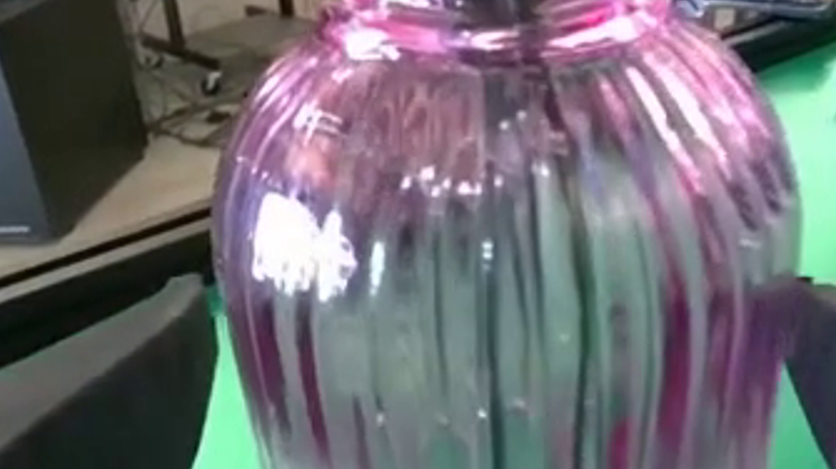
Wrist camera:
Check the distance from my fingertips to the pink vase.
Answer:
0.043 m
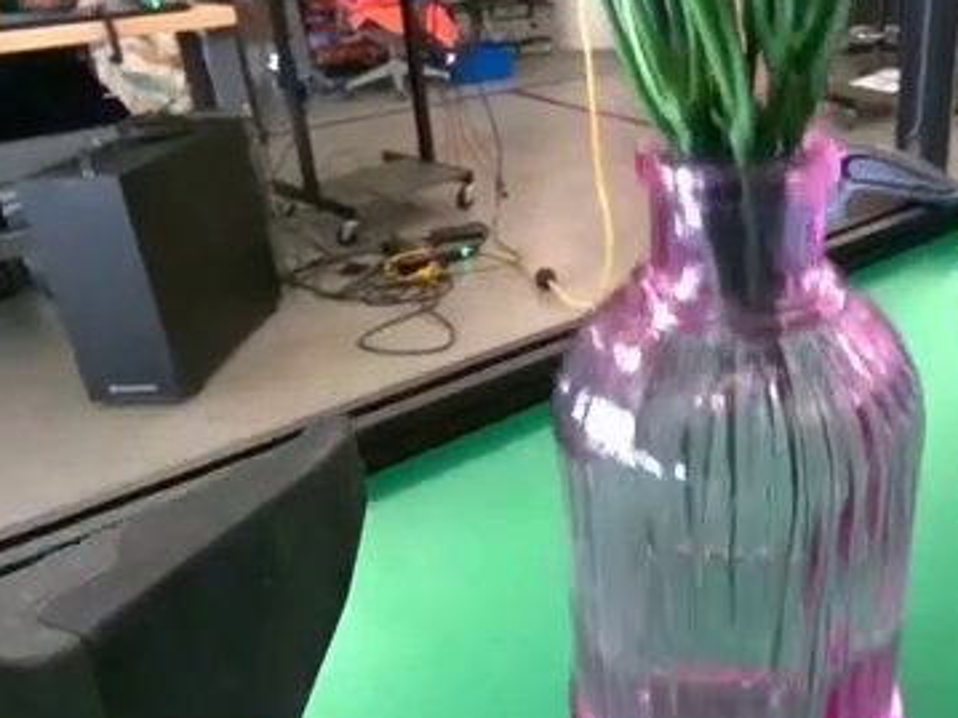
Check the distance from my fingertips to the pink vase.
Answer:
0.019 m
